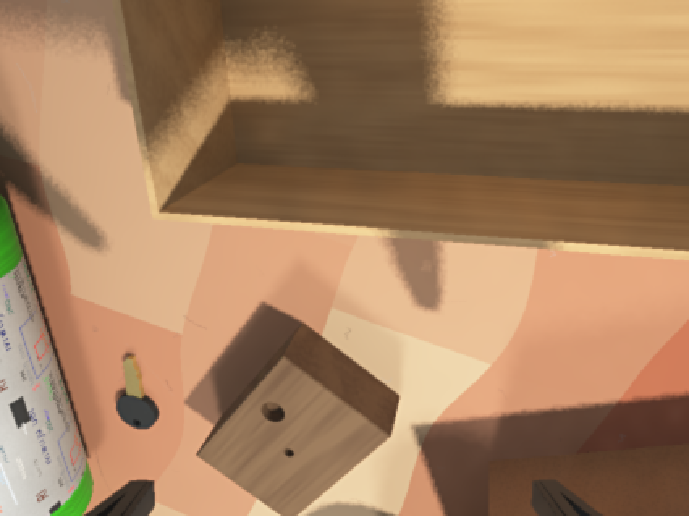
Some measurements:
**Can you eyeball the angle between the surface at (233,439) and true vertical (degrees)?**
90°

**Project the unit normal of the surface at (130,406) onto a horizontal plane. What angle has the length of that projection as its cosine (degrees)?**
90°

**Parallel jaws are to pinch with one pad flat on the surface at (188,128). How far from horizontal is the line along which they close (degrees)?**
0°

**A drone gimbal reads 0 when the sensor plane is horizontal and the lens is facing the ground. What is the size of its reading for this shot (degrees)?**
28°

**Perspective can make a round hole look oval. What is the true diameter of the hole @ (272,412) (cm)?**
1 centimeter

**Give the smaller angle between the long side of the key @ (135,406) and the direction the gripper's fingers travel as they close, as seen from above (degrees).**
78°

